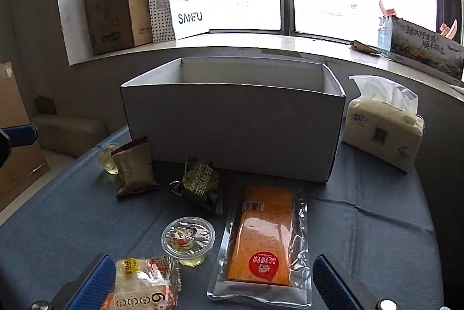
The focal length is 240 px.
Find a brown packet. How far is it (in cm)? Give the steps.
Location: (134, 169)
Edge pixels: (118, 170), (152, 163)
Size in pixels = √((152 - 118)² + (170 - 163)²) = 35 px
Actual size ≈ 4.8 cm
Distance from the camera = focal length · actual size / size in pixels = 240 · 4.8 / 35 = 32.9 cm
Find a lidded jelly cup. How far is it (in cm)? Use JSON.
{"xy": [188, 239], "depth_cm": 20.5}
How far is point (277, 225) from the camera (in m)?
0.229
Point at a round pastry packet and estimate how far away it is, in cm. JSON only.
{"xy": [134, 303], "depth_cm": 16.8}
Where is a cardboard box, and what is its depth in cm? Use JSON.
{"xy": [115, 7], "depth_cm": 66.2}
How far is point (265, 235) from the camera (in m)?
0.221
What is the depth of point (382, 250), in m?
0.201
